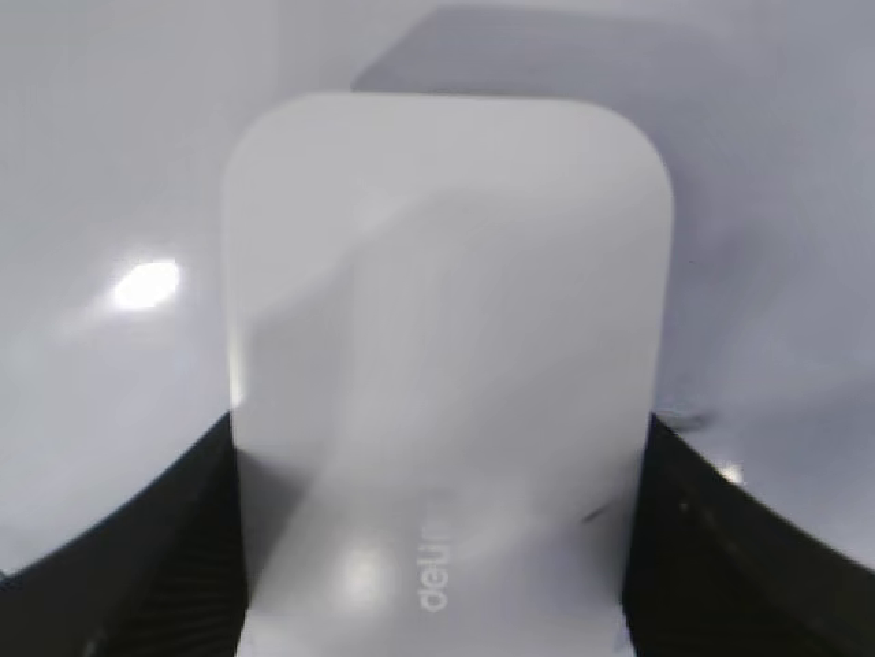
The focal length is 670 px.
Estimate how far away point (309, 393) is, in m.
0.103
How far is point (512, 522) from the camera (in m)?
0.108
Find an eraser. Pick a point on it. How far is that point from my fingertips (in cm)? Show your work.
Where the fingertips would meet: at (434, 444), depth ~ 12.1 cm
Eraser: at (446, 342), depth ~ 10.2 cm
Ahead = object depth - fingertip depth = 10.2 - 12.1 = -1.9 cm
Right of the fingertips ~ 0.2 cm
Down from the fingertips ~ -1.9 cm
Distance = sqrt(ahead**2 + right**2 + down**2) = sqrt((-1.9)**2 + 0.2**2 + (-1.9)**2) = 2.7 cm
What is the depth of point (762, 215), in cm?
12.0
